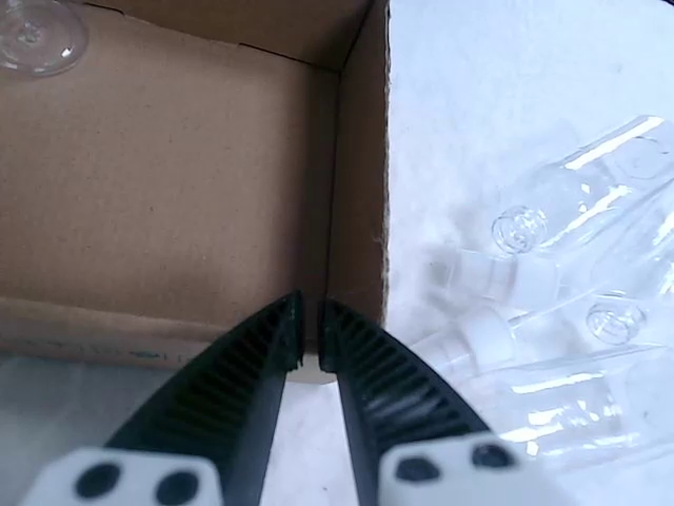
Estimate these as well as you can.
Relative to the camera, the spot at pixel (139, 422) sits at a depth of 9.0 centimeters.
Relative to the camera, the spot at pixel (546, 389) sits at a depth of 20.9 centimeters.
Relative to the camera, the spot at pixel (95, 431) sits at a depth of 16.8 centimeters.
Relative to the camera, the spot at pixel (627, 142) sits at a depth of 31.5 centimeters.
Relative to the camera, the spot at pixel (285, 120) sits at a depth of 22.9 centimeters.
